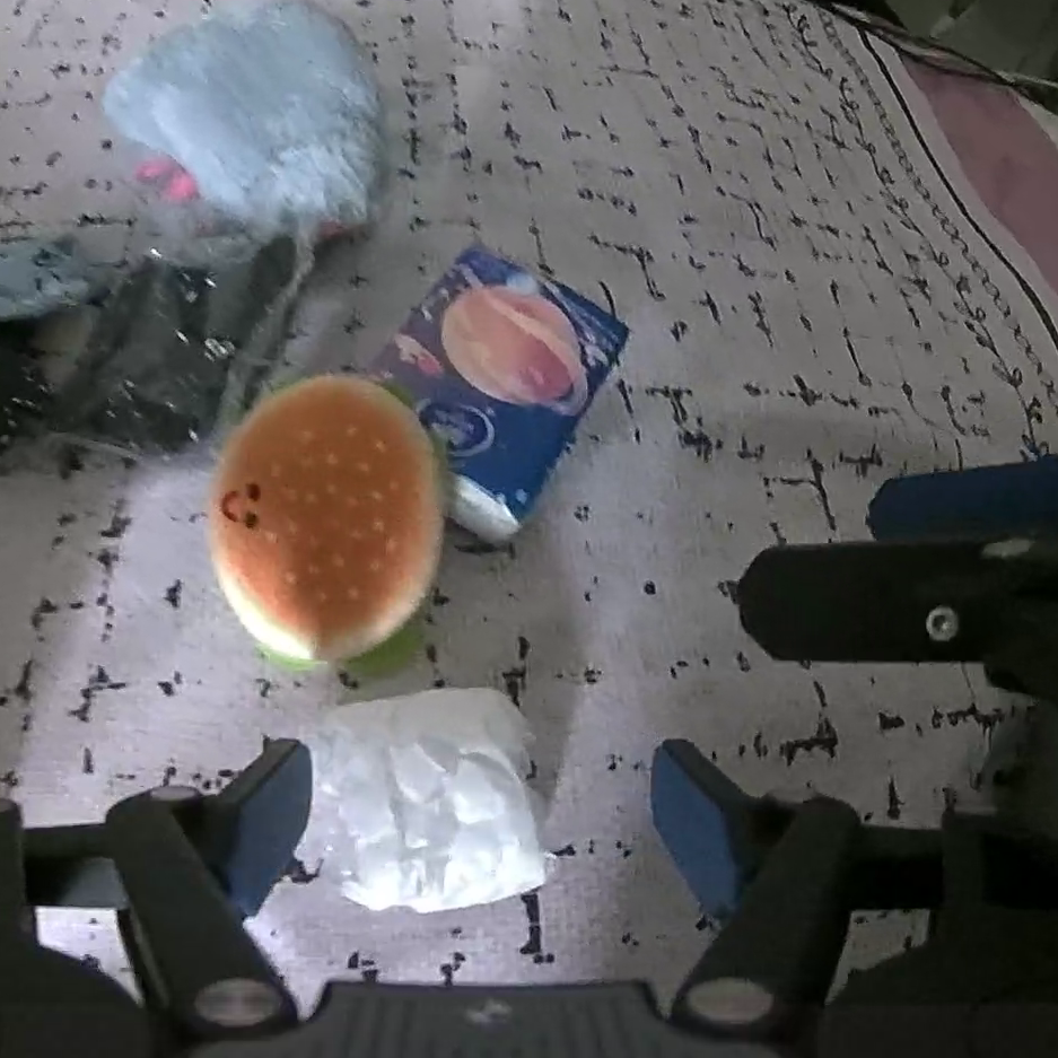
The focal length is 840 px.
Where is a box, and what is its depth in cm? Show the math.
Position in the image: (498, 360)
Edge pixels: (394, 337), (572, 440)
Size in pixels = sqrt((572 - 394)**2 + (440 - 337)**2) = 206 px
Actual size ~ 5.1 cm
Depth = focal length * actual size / size in pixels = 840 * 5.1 / 206 = 20.8 cm
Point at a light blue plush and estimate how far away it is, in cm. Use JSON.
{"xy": [267, 101], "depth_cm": 20.4}
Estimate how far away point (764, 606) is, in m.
0.114
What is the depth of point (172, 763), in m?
0.170
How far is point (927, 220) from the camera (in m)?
0.357
